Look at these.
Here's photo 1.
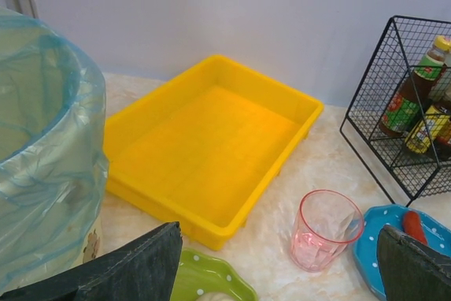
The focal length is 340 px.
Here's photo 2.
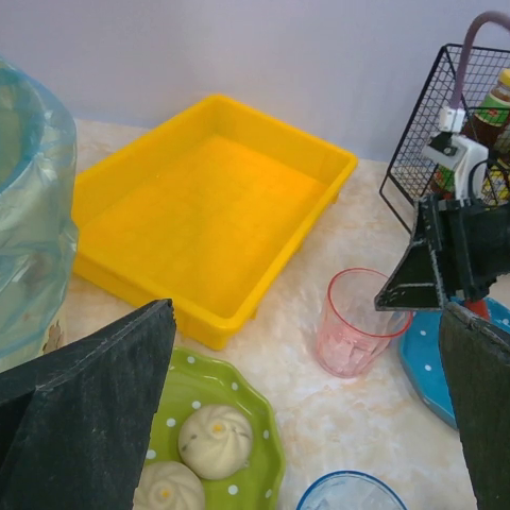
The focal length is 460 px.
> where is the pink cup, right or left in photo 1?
right
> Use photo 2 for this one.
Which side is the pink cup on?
right
